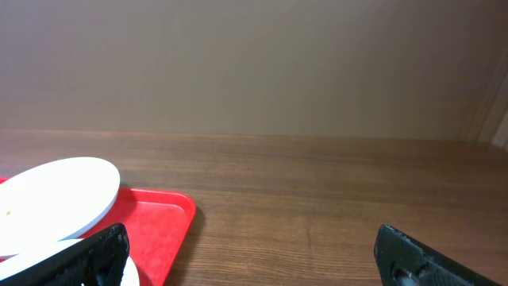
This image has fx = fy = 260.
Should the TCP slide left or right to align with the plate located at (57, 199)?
left
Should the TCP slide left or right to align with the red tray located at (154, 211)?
left
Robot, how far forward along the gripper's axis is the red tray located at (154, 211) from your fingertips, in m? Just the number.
0.225
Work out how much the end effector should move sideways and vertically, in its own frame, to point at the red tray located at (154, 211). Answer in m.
0.143 to the left, 0.176 down
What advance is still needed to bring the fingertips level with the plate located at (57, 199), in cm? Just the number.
24.4
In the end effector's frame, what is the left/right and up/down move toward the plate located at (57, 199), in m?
0.298 to the left, 0.169 down
